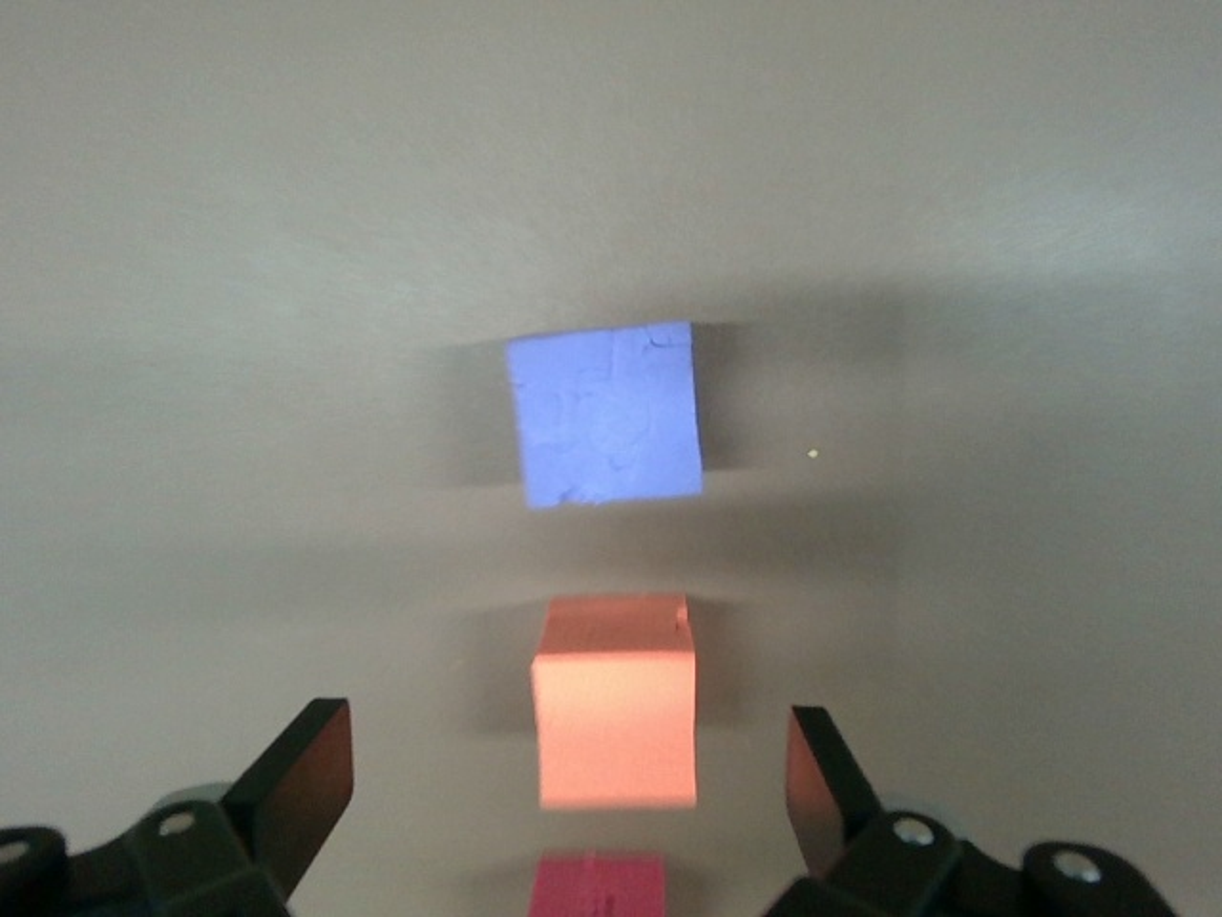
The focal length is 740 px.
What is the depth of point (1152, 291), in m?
0.291
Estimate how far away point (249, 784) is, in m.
0.117
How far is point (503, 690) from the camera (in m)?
0.337
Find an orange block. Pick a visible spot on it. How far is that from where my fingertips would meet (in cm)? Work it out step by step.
Where the fingertips would meet: pixel (570, 746), depth ~ 16.4 cm
Orange block: pixel (613, 669), depth ~ 26.6 cm
Ahead = object depth - fingertip depth = 26.6 - 16.4 = 10.2 cm
Right of the fingertips ~ 0.9 cm
Down from the fingertips ~ 1.1 cm
Total distance = sqrt(ahead**2 + right**2 + down**2) = sqrt(10.2**2 + 0.9**2 + 1.1**2) = 10.3 cm
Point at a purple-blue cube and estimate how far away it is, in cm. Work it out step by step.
Position in the image: (604, 400)
Edges: (518, 423), (694, 408)
Span in the image = sqrt((694 - 518)**2 + (423 - 408)**2) = 177 px
Real span ~ 6.0 cm
Distance from the camera = focal length * real span / span in the image = 740 * 6.0 / 177 = 25.1 cm
